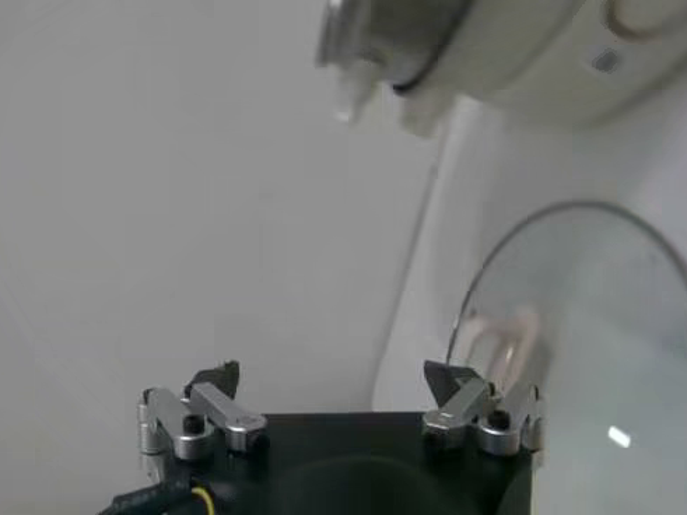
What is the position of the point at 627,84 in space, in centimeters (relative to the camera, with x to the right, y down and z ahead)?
(18.5, -11.3, 31.9)

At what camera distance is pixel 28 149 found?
0.61 metres

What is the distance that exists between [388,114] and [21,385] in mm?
712

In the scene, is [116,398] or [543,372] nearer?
[543,372]

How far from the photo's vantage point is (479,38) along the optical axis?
0.30 meters

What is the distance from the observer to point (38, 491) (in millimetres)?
738

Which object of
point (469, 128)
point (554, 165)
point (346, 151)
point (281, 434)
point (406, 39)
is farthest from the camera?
point (346, 151)

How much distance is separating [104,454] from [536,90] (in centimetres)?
80.8

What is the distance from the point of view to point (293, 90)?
0.65 m

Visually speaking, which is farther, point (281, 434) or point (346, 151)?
point (346, 151)

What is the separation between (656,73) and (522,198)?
16.0 cm

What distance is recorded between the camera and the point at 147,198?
25.77 inches

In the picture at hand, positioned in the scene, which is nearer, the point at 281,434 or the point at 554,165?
the point at 281,434

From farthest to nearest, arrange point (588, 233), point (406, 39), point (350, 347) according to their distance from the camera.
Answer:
point (350, 347), point (588, 233), point (406, 39)

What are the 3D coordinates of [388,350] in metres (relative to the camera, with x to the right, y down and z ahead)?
(0.068, 0.144, 0.720)

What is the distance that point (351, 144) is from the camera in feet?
2.23

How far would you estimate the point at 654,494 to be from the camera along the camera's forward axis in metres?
0.26

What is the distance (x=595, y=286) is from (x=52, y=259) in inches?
27.16

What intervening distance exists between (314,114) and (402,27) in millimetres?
375

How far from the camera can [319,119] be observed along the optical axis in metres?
0.66

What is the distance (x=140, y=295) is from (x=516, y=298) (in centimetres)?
53.6

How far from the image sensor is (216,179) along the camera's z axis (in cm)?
66.3

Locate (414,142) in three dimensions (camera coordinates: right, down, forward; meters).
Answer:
(0.103, -0.169, 0.691)
